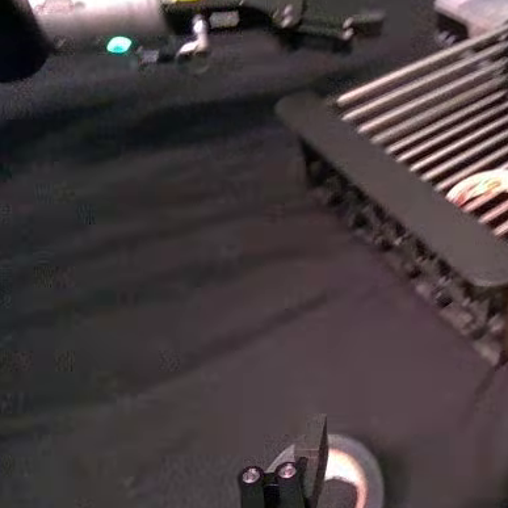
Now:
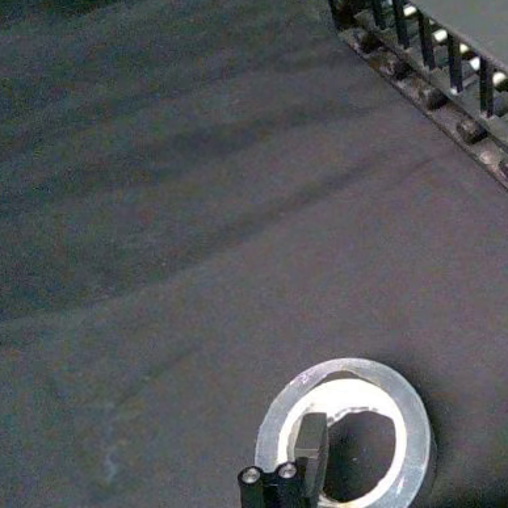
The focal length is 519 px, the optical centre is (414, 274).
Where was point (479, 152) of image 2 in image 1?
[416, 285]
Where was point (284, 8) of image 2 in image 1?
[267, 167]
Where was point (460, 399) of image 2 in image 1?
[403, 465]
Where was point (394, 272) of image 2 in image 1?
[354, 372]
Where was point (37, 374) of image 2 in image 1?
[64, 457]
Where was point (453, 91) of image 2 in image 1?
[397, 240]
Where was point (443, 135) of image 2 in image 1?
[390, 271]
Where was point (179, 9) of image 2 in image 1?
[181, 163]
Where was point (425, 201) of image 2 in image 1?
[377, 320]
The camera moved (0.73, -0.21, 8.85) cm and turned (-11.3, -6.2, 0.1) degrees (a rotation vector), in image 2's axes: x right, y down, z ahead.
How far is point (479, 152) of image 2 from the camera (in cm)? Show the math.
Same point in image 1: (416, 285)
Lens distortion: small
Without the rotation = (416, 285) rotated by (11.3, 6.2, -0.1) degrees = (473, 181)
Parallax in y = 181 − 152 = 29 px
Pixels from centre = 181 − 274 = -93 px
Depth = (focal length × move down − pixels from centre × move ahead) ÷ parallax = (519 × (-0.21) − (-93) × 8.85) ÷ 29 = (-108.99 − (-823.05)) ÷ 29 = 714.06 ÷ 29 = 24.6 cm
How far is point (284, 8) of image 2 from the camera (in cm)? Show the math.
Same point in image 1: (267, 167)
Lens distortion: small
Without the rotation = (267, 167) rotated by (11.3, 6.2, -0.1) degrees = (319, 59)
Parallax in y = 59 − 8 = 51 px
Pixels from centre = 59 − 274 = -215 px
Depth = (focal length × move down − pixels from centre × move ahead) ÷ parallax = (519 × (-0.21) − (-215) × 8.85) ÷ 51 = (-108.99 − (-1902.75)) ÷ 51 = 1793.76 ÷ 51 = 35.2 cm
